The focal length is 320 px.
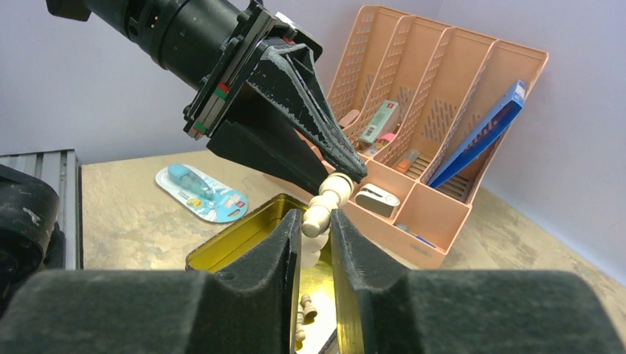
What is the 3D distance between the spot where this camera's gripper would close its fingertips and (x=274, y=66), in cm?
7.4

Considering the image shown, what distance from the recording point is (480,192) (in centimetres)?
65.8

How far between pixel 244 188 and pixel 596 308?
20.47 inches

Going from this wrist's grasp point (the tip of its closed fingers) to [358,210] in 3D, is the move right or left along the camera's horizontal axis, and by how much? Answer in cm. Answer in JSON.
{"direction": "right", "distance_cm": 6.0}

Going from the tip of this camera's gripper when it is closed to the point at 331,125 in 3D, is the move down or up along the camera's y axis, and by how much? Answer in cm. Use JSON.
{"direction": "up", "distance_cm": 4.8}

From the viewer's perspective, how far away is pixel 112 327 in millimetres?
31

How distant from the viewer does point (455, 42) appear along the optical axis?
1.932ft

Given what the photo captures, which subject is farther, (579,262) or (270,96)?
(579,262)

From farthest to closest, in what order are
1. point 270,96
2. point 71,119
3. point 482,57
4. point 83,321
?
point 482,57 > point 71,119 > point 270,96 > point 83,321

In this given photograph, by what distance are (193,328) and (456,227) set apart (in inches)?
18.53

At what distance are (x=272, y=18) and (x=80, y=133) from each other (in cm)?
50.4

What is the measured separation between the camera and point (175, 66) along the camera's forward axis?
0.189 metres

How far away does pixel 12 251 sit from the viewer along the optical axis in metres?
0.237

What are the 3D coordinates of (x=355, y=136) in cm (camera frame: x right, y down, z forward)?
(7.3, -9.3, 64.3)

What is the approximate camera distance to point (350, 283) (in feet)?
0.215

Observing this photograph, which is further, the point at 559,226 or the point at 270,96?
the point at 559,226

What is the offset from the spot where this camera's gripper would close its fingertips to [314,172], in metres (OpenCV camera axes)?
(-0.001, -0.021, 0.032)

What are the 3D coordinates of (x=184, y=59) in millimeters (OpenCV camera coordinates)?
(-77, -71, 183)

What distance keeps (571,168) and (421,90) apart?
0.977 feet

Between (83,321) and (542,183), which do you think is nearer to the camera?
(83,321)

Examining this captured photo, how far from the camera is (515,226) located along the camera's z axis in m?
0.580

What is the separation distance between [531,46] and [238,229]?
1.987 feet

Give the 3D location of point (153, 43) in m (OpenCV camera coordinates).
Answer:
(-0.095, -0.079, 0.182)

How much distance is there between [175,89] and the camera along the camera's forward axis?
539mm

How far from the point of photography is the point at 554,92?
564 millimetres

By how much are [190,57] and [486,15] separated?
0.669m

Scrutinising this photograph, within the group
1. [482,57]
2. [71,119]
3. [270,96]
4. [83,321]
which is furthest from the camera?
[482,57]
